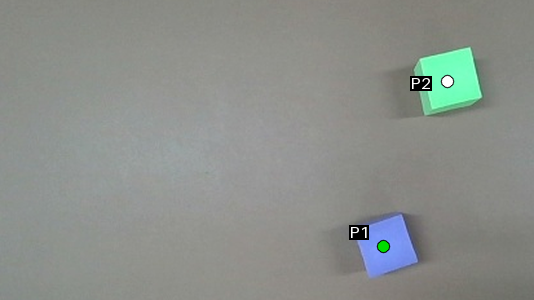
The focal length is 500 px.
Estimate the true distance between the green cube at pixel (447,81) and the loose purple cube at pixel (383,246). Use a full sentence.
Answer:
Measured in 3D, the distance from the green cube at pixel (447,81) to the loose purple cube at pixel (383,246) is 20.5 centimeters.
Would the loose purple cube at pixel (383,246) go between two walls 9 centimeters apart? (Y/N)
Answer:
Y.
